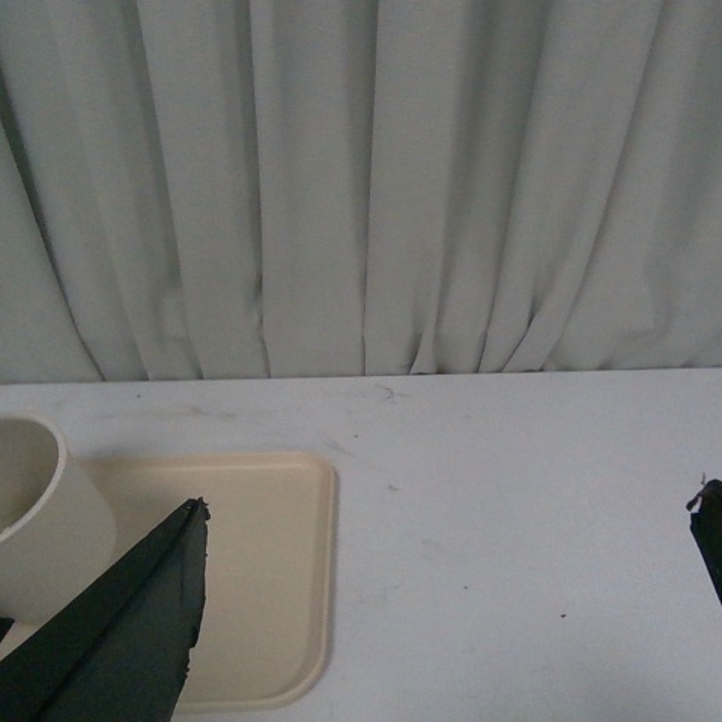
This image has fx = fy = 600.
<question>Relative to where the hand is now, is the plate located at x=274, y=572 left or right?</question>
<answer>left</answer>
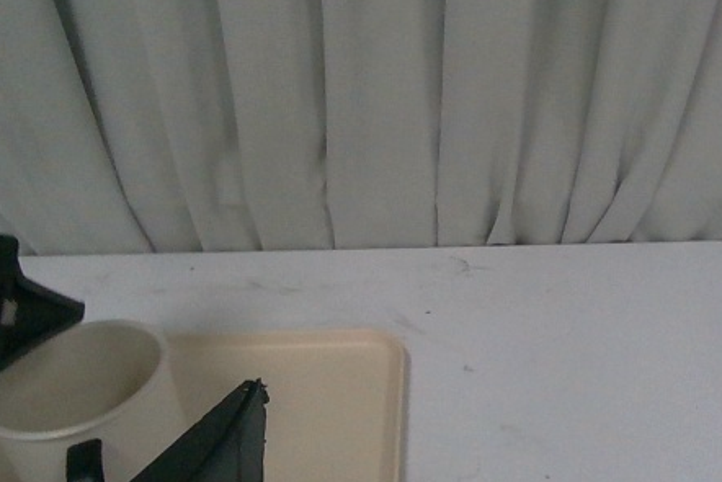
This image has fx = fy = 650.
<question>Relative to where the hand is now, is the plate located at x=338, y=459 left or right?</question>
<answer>left</answer>
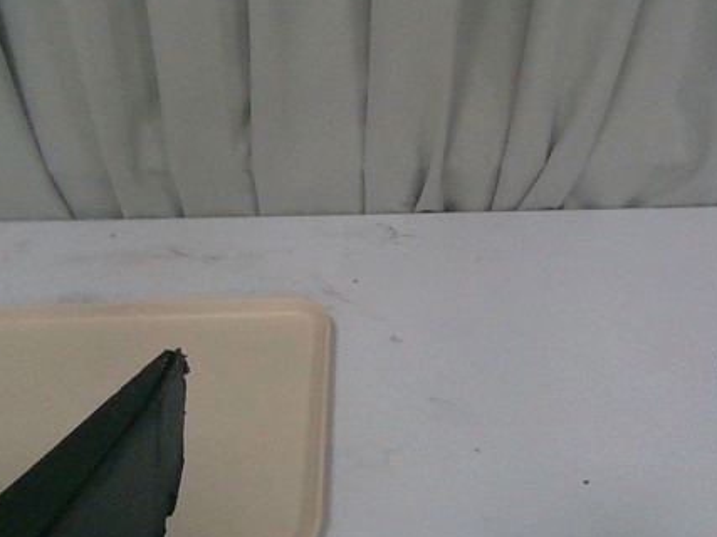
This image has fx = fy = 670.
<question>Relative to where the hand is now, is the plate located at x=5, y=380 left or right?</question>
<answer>left</answer>
